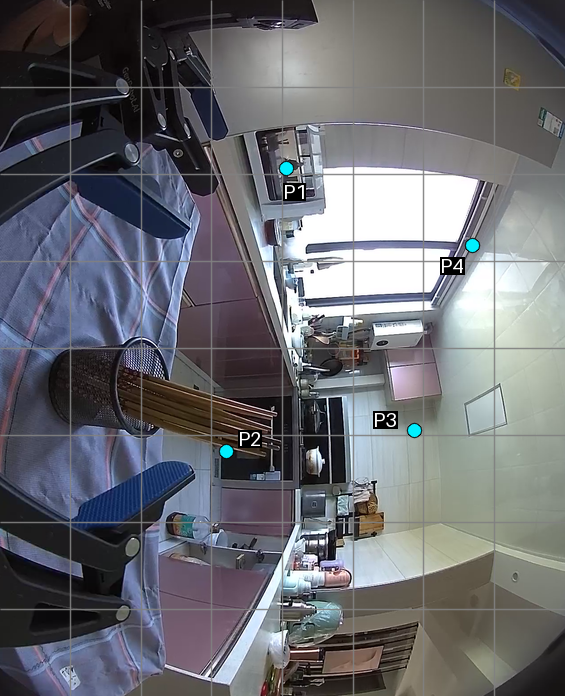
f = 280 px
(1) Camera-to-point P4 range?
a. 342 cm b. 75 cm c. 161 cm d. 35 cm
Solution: c.
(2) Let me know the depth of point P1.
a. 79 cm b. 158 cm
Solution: a.
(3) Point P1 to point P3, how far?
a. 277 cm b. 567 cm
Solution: a.
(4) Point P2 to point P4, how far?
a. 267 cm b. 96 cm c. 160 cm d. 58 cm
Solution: a.
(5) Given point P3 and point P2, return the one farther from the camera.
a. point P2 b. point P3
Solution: b.
